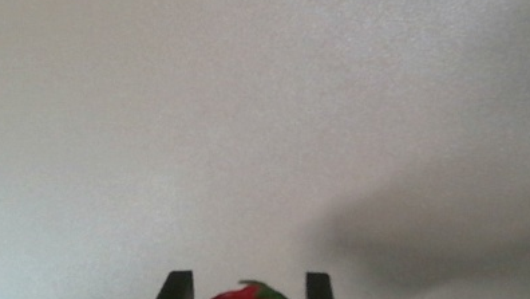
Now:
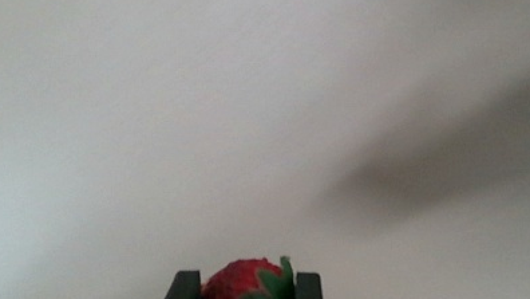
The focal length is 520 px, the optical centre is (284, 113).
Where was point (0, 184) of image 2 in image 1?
[134, 5]
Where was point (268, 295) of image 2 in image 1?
moved
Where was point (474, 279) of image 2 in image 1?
out of view
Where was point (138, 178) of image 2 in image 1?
out of view
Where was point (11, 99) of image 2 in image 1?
out of view
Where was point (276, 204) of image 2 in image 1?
out of view
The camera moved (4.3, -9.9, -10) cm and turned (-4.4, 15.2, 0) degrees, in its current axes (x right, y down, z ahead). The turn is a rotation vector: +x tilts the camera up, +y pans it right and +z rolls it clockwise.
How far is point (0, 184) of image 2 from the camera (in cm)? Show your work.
Match in image 1: (134, 5)
Lens distortion: small
With the camera's turn undone = (134, 5) rotated by (4.4, -15.2, 0) degrees = (-37, -54)
Disparity in y = -54 - 184 = -238 px
Pixels from centre = -54 - 113 = -167 px
Depth = (focal length · move down - pixels from centre · move ahead) / disparity = (520 · (-9.9) - (-167) · (-10)) / (-238) = (-5148 - 1670) / (-238) = -6818 / (-238) = 28.6 cm
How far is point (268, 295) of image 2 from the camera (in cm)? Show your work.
Match in image 1: it moved, so can't triangulate
Estimated depth ≈ 14.4 cm
